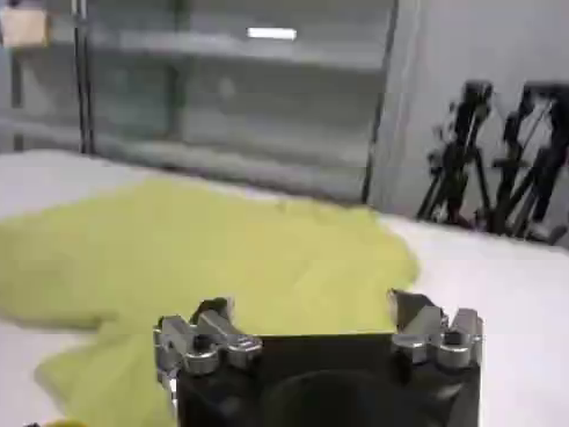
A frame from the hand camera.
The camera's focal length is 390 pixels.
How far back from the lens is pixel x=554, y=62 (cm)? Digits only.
133.2

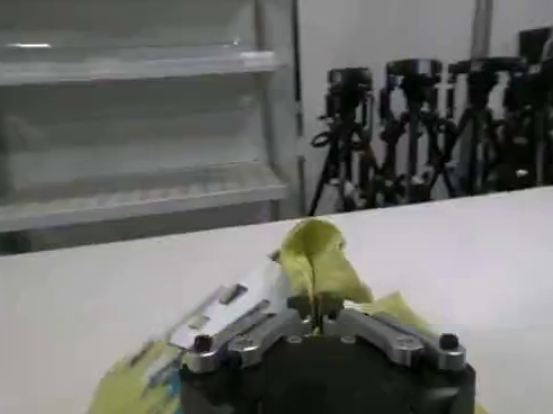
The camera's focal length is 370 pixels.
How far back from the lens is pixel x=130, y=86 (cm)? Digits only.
128.8

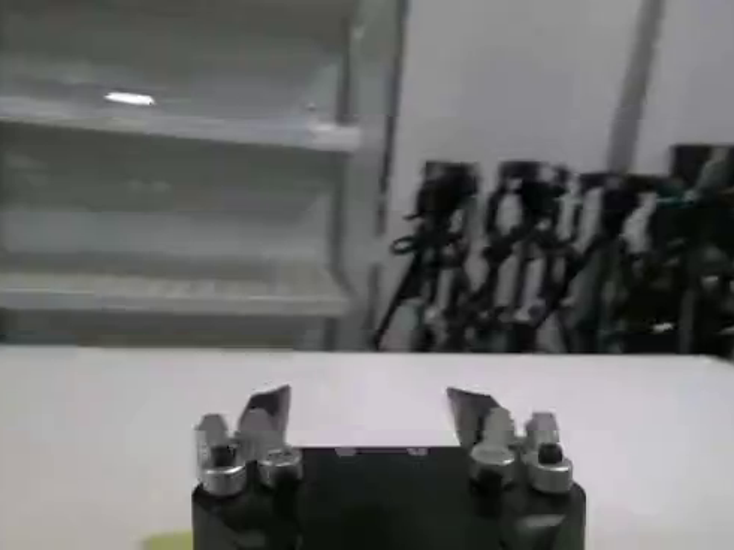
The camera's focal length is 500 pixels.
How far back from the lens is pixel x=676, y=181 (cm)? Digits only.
130.0

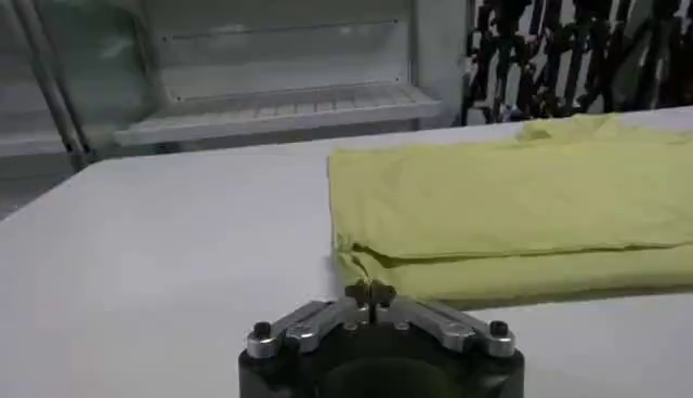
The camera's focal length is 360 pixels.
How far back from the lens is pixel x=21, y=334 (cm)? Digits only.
22.9

